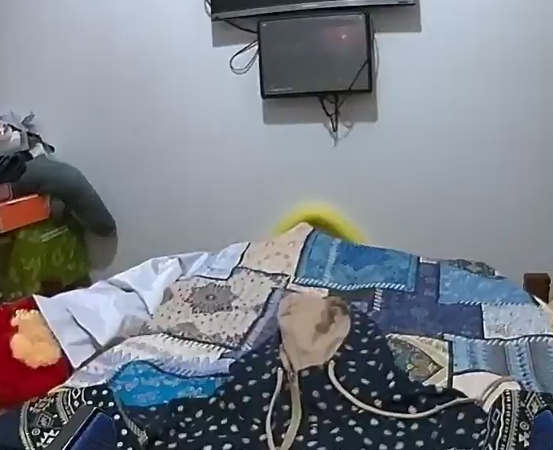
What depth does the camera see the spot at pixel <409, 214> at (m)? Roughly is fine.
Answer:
1.78 m
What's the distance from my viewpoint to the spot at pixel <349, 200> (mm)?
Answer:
1813 mm
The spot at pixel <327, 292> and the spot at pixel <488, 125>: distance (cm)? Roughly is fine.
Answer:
105 cm
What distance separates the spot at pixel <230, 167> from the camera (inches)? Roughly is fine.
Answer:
74 in
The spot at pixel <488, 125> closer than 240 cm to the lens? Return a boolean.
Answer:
true
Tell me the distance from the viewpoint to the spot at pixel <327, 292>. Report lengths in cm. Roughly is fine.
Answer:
100 cm
